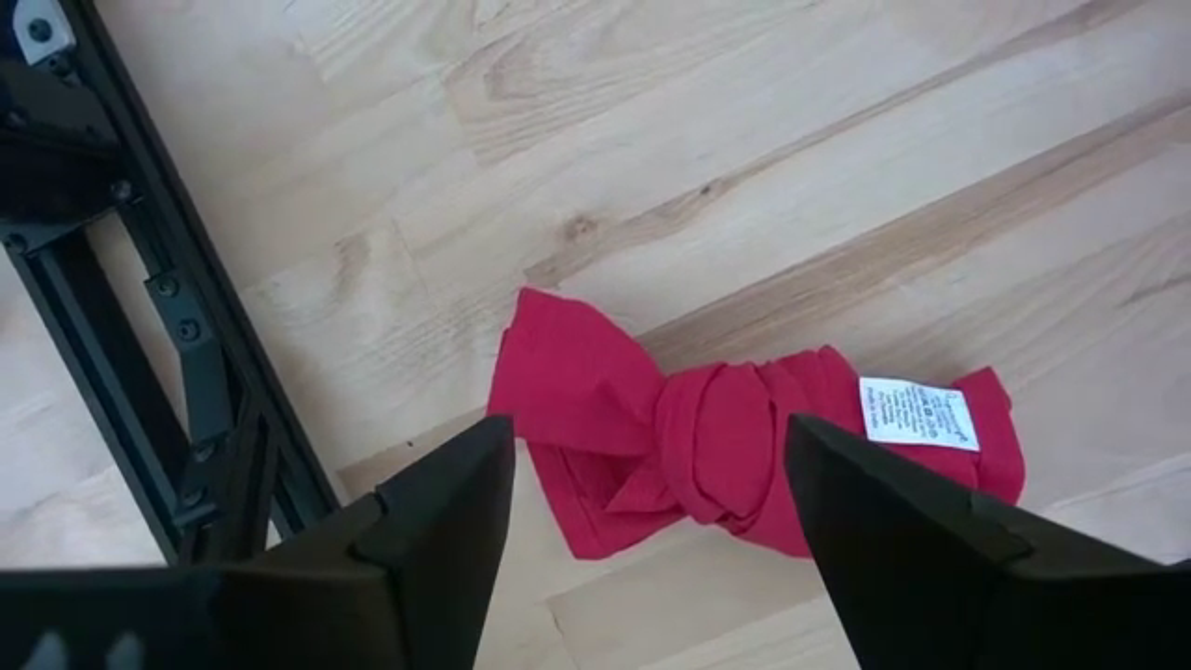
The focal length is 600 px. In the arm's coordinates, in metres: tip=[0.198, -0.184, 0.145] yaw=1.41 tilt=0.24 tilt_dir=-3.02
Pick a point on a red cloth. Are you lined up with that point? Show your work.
Red cloth: pixel (655, 445)
Where the gripper would land: (650, 350)
Offset right in the picture ≈ 0.002 m
Offset up in the picture ≈ -0.034 m
Picture right, in the arm's axes = (cos(yaw), sin(yaw)) = (cos(1.41), sin(1.41)) = (0.160, 0.987)
Picture up, in the arm's axes = (-sin(yaw), cos(yaw)) = (-0.987, 0.160)
Move = offset right × picture right + offset up × picture up = 0.002 × (0.160, 0.987) + (-0.034) × (-0.987, 0.160) = (0.034, -0.003) m
New position = tip + move = (0.198, -0.184) + (0.034, -0.003) = (0.232, -0.187) m
Length of the move = √(0.034² + (-0.003)²) = 0.034 m
Lined up (within 0.02 m)? 0.034 ≥ 0.02, so no
